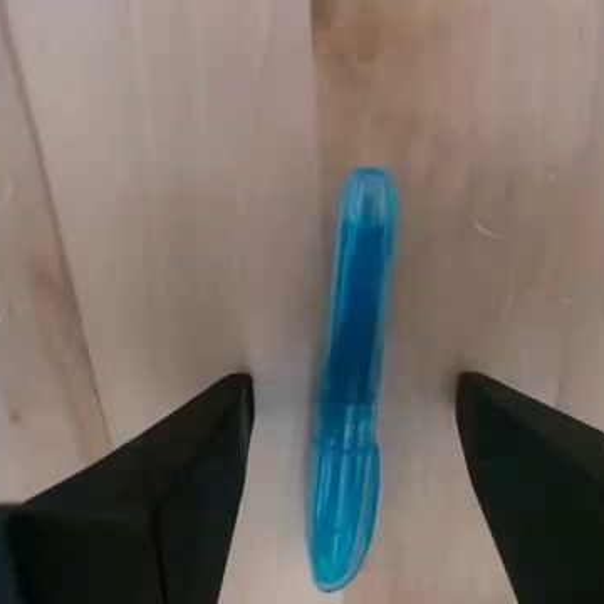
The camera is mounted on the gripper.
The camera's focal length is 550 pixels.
> Which direction and how far sideways to align the fingertips with the blue marker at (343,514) in mm? No need to be exact. Number only. Positive means left.
3
> How far up or down in the gripper frame must the TCP shift to be aligned with the blue marker in mm? No need to be exact. Number only. Positive means down.
21
> Work out how far the blue marker is from the camera's viewpoint. Use mm. No need to be exact. Number only.
109
